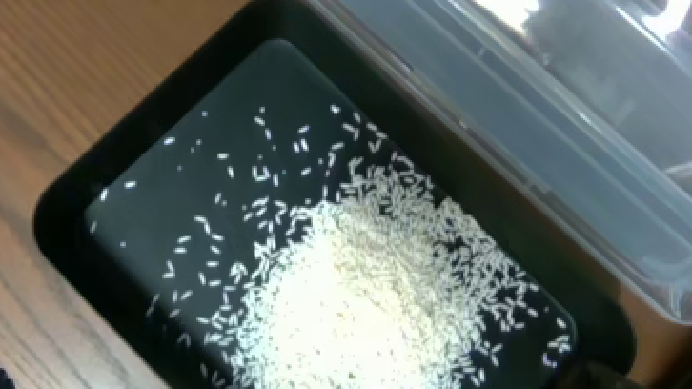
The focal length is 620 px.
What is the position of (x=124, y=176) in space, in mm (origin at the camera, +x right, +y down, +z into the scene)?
(-124, -10, 335)

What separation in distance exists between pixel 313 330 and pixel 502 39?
17.7 cm

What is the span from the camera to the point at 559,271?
35.9cm

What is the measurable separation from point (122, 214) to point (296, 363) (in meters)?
0.125

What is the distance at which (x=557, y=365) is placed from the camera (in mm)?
355

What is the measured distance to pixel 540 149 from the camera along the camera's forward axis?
1.066 ft

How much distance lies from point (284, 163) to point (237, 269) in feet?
0.214

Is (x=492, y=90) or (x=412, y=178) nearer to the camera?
(x=492, y=90)

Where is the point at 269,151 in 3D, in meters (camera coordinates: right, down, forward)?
(-0.044, -0.024, 0.348)

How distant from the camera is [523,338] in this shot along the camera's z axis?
0.354 meters

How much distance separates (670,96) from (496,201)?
126 millimetres

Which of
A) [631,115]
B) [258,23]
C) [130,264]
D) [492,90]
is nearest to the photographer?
[492,90]

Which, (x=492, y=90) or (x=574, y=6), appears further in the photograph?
(x=574, y=6)

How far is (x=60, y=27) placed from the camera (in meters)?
0.342

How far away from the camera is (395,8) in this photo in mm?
312

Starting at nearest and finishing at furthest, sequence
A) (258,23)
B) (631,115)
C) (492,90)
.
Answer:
(492,90), (258,23), (631,115)

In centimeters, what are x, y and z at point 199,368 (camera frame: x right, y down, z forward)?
(-7.9, 9.3, 32.7)

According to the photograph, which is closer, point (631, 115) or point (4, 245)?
point (4, 245)

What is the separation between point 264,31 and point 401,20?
0.085m

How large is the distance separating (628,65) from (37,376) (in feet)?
1.243

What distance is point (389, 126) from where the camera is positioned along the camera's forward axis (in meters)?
0.357

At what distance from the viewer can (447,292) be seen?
0.351m

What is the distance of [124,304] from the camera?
0.326m
